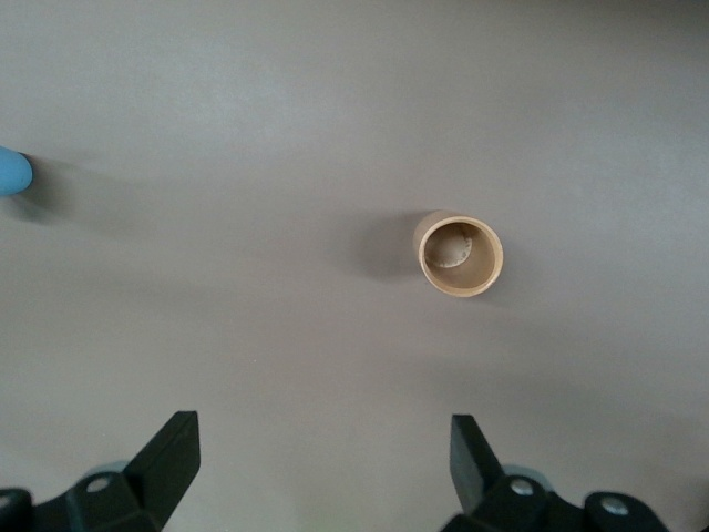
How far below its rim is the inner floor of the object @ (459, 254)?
12 cm
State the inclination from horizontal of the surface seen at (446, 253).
3°
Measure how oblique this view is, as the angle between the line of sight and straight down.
12°
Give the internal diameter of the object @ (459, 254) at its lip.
8 cm
